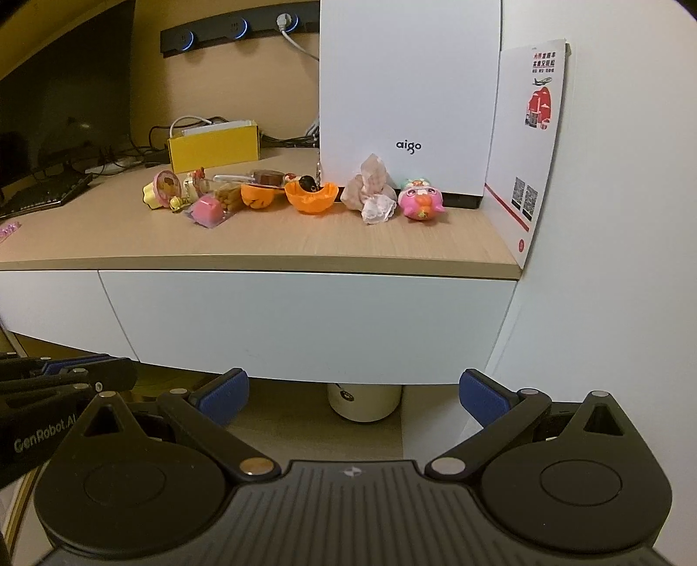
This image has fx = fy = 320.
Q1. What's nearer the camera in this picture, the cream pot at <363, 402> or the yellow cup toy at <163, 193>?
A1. the yellow cup toy

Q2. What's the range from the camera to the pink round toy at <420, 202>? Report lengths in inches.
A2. 12.6 inches

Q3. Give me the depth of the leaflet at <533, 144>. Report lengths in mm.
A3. 228 millimetres

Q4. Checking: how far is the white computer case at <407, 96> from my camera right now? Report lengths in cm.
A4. 30.4 centimetres

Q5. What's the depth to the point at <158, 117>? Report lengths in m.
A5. 0.626 metres

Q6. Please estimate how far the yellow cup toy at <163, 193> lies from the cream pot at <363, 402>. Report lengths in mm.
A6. 698 millimetres

